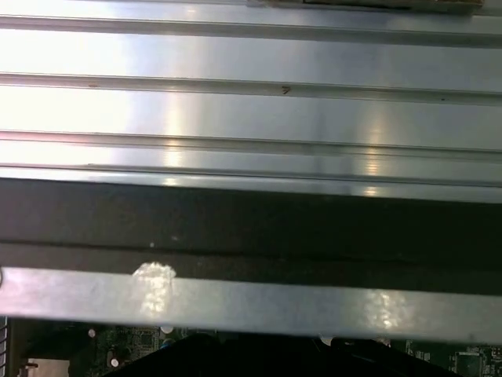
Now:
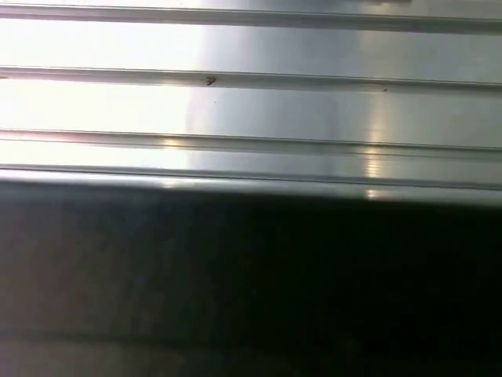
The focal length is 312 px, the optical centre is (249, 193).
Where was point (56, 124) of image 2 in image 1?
[146, 129]
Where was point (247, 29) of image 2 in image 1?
[322, 44]
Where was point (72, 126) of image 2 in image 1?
[161, 132]
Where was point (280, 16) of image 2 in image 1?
[352, 33]
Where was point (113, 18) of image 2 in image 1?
[199, 32]
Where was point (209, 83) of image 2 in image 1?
[286, 93]
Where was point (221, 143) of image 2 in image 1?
[298, 147]
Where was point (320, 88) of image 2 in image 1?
[387, 98]
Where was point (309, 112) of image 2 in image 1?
[377, 120]
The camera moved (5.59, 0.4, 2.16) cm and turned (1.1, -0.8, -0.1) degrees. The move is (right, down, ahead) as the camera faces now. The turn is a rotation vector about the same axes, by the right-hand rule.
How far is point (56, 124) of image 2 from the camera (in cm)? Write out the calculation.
Same point in image 1: (146, 129)
Lens distortion: small
With the camera's turn undone = (146, 129) rotated by (-1.1, 0.8, 0.1) degrees = (151, 135)
Disparity in x = 151 - 56 = 95 px
Pixels from centre = 151 - 249 = -98 px
Depth = (focal length × move right - pixels from centre × move ahead) / disparity = (312 × 5.59 - (-98) × 2.16) / 95 = (1744.08 - (-211.68)) / 95 = 1955.76 / 95 = 20.6 cm
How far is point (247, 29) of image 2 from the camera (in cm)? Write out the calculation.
Same point in image 1: (322, 44)
Lens distortion: small
With the camera's turn undone = (322, 44) rotated by (-1.1, 0.8, 0.1) degrees = (326, 51)
Disparity in x = 326 - 247 = 79 px
Pixels from centre = 326 - 249 = 77 px
Depth = (focal length × move right - pixels from centre × move ahead) / disparity = (312 × 5.59 - 77 × 2.16) / 79 = (1744.08 - 166.32) / 79 = 1577.76 / 79 = 20.0 cm
